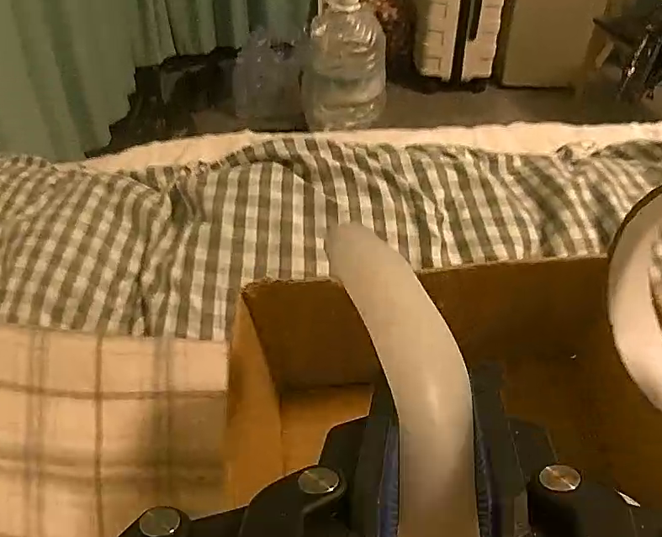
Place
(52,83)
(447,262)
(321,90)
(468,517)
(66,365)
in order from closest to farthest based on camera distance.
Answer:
(468,517), (66,365), (447,262), (52,83), (321,90)

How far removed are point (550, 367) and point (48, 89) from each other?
1.37 meters

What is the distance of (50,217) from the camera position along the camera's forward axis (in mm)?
392

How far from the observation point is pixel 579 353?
0.32 meters

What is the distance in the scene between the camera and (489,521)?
7.0 centimetres

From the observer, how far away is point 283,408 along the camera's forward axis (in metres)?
0.32

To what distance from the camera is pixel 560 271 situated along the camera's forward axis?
25.5 cm

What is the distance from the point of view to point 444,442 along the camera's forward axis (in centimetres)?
9.2

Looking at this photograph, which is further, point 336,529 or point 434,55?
point 434,55

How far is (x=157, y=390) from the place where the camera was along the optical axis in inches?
12.63

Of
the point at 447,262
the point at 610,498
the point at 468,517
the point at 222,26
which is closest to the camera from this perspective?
the point at 610,498

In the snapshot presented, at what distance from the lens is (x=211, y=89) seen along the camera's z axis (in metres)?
1.85

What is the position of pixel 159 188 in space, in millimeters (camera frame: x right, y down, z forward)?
(-159, -71, 454)

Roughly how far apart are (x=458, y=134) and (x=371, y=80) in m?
1.05

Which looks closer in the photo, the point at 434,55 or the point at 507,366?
the point at 507,366

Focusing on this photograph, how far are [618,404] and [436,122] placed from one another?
1547mm

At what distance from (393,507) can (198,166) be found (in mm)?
413

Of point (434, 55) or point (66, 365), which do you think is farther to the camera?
point (434, 55)

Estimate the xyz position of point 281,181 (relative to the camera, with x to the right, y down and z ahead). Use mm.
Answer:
(-41, -70, 417)

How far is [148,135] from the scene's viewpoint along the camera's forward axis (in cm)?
164.7

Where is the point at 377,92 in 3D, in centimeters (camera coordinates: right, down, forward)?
(13.7, -56.8, 160.9)

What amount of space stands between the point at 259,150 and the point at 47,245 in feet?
0.66

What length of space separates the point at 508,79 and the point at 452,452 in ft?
6.51
